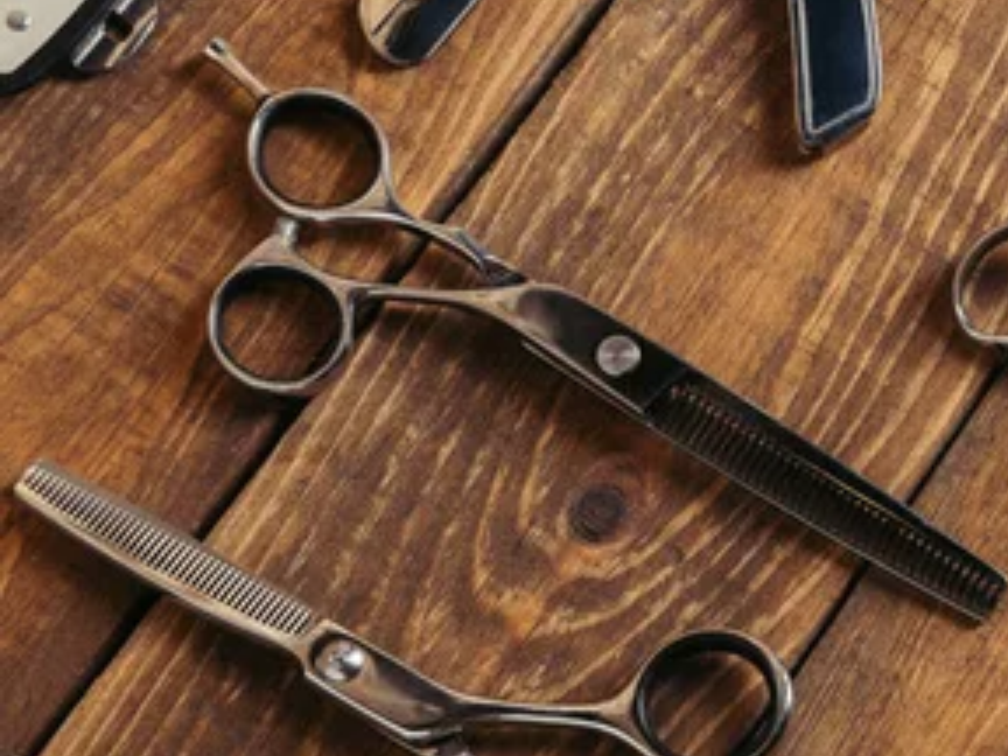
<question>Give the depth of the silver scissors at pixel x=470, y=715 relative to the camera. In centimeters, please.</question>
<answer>About 68.1 cm from the camera.</answer>
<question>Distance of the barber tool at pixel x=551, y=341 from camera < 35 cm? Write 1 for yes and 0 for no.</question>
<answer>0</answer>
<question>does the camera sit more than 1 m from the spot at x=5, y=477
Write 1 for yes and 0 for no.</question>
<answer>0</answer>
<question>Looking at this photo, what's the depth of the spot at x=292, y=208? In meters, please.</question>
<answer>That's 0.716 m.</answer>
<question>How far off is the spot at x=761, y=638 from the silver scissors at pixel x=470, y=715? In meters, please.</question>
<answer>Looks like 0.055 m.</answer>
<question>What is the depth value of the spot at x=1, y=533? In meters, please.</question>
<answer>It's about 0.711 m away.</answer>
